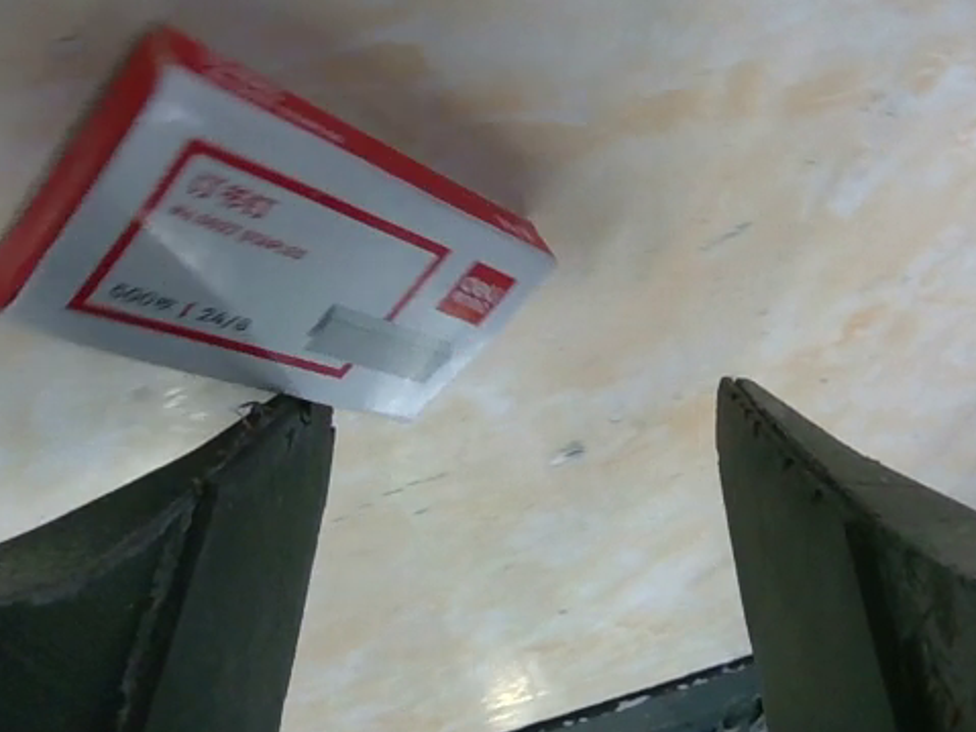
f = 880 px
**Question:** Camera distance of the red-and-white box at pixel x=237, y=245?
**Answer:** 109 mm

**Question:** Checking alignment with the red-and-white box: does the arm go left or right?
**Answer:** Left

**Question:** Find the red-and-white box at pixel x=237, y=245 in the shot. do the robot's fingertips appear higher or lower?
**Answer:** Lower

